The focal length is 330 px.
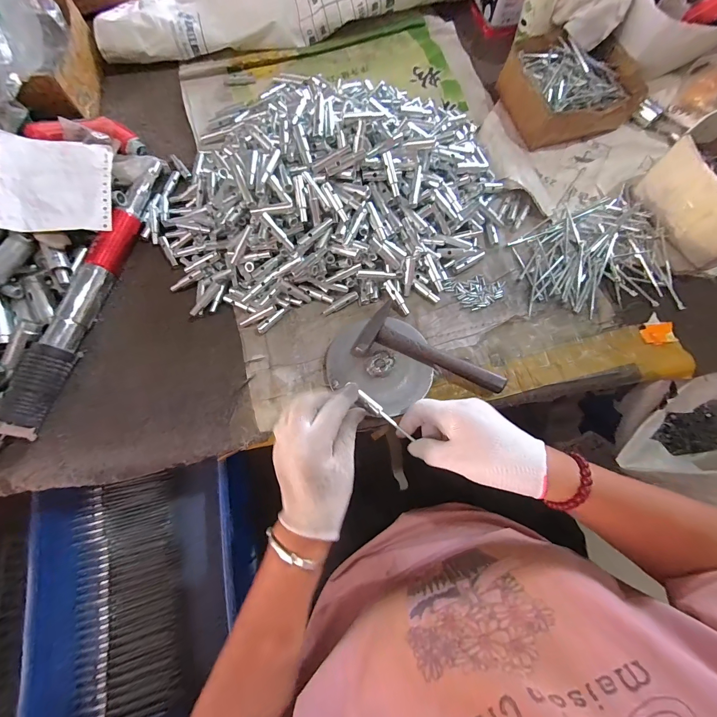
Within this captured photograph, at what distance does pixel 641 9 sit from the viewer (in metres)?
0.46

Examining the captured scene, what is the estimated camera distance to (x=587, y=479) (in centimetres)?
28.1

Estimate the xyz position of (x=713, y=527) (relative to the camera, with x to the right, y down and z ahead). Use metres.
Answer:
(0.304, 0.144, 0.279)

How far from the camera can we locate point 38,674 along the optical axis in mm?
461

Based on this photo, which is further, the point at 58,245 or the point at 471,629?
the point at 58,245

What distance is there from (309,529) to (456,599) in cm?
14.1

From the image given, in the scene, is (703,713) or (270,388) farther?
(270,388)

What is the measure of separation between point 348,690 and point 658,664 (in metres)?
0.21

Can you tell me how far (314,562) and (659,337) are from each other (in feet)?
1.60

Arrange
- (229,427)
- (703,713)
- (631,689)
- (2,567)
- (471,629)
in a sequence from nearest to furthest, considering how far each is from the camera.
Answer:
(703,713) → (631,689) → (471,629) → (229,427) → (2,567)

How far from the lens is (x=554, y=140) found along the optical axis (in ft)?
1.64

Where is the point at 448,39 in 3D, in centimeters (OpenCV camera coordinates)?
(13.9, -49.3, 50.4)

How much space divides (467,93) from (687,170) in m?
0.32

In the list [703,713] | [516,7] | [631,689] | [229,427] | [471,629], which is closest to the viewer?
[703,713]

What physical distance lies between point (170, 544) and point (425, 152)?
757 mm

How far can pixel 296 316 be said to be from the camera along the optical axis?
16.99 inches

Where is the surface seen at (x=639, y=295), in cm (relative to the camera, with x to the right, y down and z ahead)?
(36.4, -8.2, 42.3)

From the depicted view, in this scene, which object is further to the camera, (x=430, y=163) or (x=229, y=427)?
(x=430, y=163)

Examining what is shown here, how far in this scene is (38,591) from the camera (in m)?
0.48

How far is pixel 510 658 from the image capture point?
0.23 meters

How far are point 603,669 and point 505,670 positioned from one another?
60 mm

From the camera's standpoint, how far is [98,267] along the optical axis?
414 millimetres

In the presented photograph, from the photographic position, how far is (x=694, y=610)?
0.26 metres
